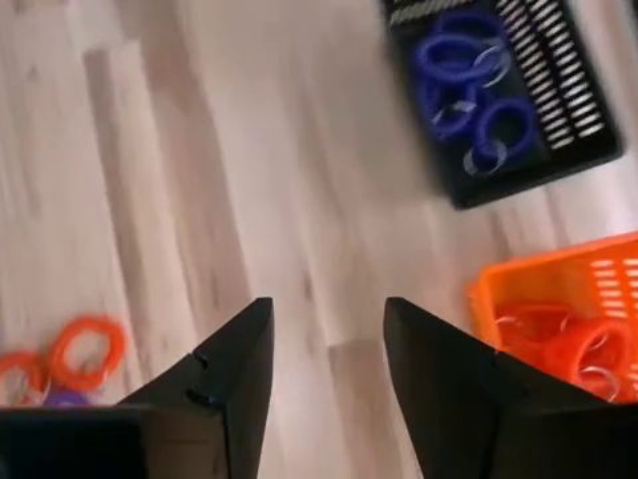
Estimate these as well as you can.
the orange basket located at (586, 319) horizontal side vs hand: right
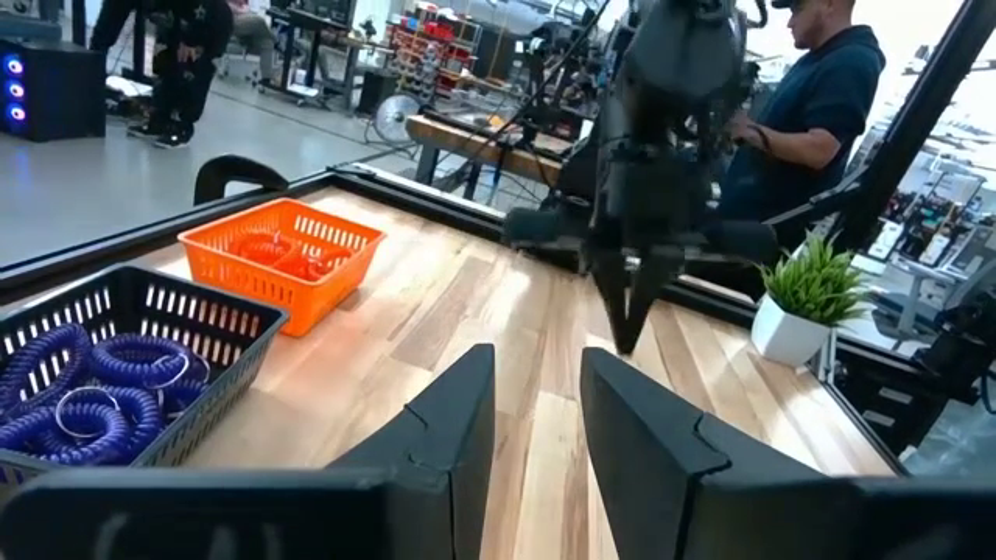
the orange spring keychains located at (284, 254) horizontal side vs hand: left
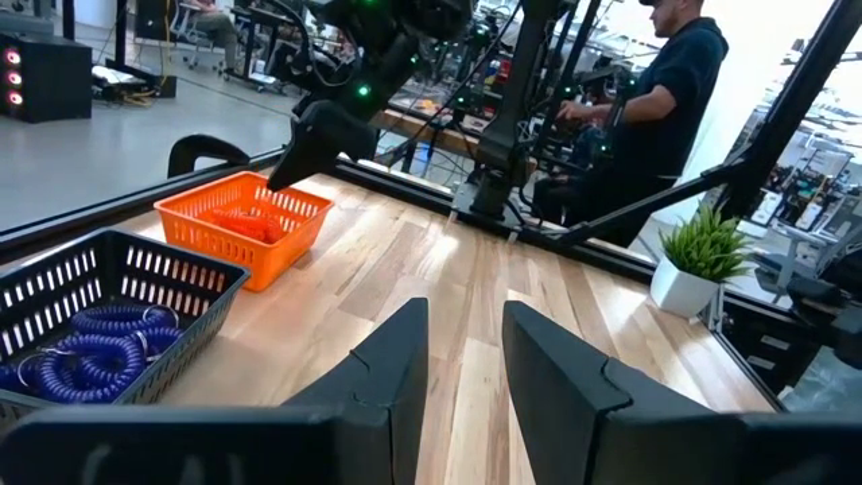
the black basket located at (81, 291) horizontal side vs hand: left
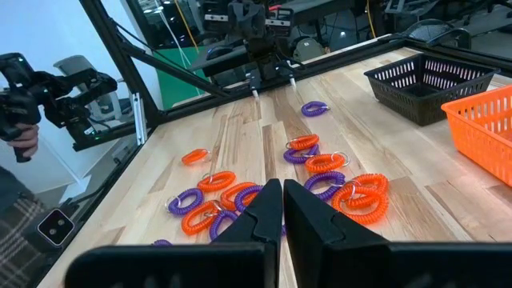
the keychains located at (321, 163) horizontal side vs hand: right
